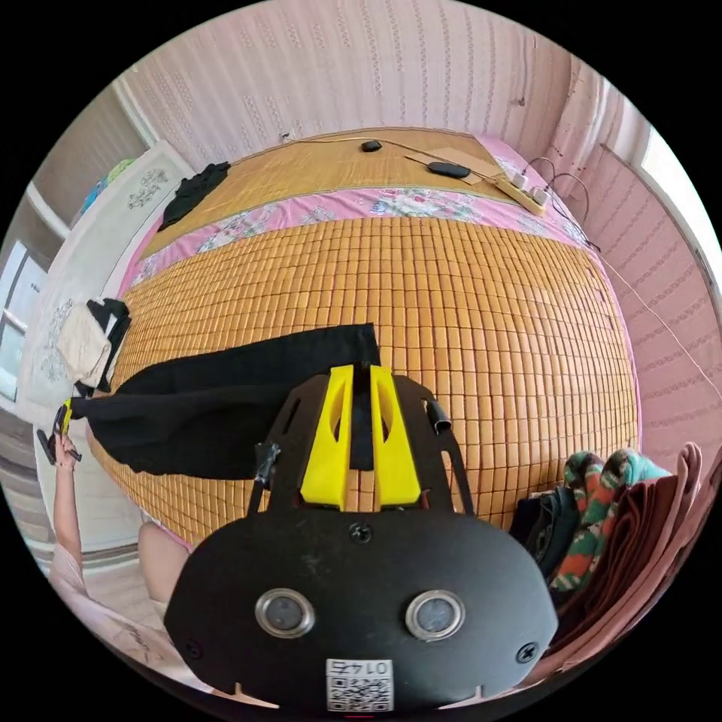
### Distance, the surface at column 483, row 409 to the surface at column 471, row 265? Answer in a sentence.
distance from the surface at column 483, row 409 to the surface at column 471, row 265 is roughly 26.3 cm

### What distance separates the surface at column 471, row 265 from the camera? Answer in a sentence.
The surface at column 471, row 265 is at a depth of 34.1 cm.

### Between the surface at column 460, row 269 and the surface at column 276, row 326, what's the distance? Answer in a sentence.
The distance separating the surface at column 460, row 269 and the surface at column 276, row 326 is roughly 35.0 cm.

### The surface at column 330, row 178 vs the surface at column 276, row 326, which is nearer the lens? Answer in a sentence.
Weighing the surface at column 330, row 178 against the surface at column 276, row 326 for camera distance, the nearer is the surface at column 276, row 326.

